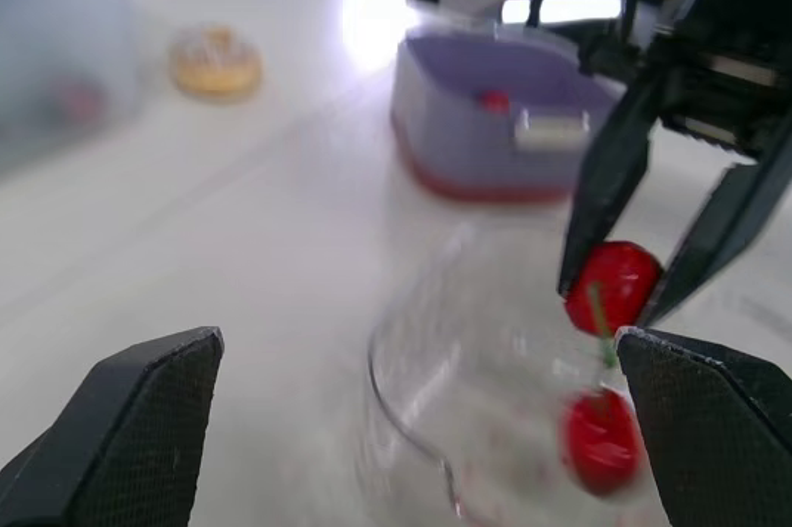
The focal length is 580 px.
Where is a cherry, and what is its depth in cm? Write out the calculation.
Pixel: (624, 273)
Opposite edges: (589, 332), (636, 245)
Size in pixels = √((636 - 589)² + (332 - 245)²) = 99 px
Physical size ≈ 2.8 cm
Depth = focal length · physical size / size in pixels = 580 · 2.8 / 99 = 16.4 cm
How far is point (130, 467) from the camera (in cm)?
6.5
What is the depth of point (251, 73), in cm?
50.1
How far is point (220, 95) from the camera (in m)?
0.482
